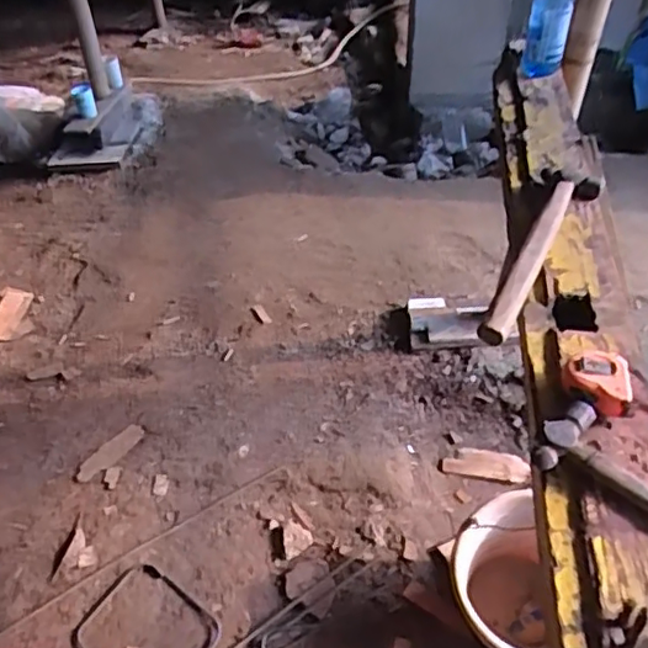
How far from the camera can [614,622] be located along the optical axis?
21.18 inches

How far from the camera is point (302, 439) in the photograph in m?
1.655

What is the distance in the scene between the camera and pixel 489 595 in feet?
4.416

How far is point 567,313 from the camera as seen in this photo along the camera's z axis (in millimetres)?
786

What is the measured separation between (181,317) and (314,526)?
86.1 centimetres

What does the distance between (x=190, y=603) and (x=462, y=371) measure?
845 millimetres

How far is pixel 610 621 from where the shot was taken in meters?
0.539

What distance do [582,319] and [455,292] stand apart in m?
1.245

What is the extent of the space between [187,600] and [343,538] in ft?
1.118

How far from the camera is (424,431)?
1.678 m

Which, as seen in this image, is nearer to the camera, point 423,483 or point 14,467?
point 423,483

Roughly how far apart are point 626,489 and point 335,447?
3.480 ft

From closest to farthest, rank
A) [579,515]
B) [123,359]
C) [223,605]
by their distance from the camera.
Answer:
[579,515], [223,605], [123,359]

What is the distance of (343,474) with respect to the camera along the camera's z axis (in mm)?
1571

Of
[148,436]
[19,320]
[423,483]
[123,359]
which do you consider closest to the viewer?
[423,483]

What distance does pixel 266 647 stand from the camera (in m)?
1.348

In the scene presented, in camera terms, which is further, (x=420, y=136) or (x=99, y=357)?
(x=420, y=136)

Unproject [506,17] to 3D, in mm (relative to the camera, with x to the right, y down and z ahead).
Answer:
(654, -1095, 2460)

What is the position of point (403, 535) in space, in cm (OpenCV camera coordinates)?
(16.9, 45.0, 149.7)

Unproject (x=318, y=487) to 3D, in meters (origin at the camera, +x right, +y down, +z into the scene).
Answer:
(-0.013, 0.365, 1.563)

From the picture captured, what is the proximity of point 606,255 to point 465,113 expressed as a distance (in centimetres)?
196.0

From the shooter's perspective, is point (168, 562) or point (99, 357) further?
point (99, 357)

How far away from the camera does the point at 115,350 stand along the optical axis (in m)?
2.041
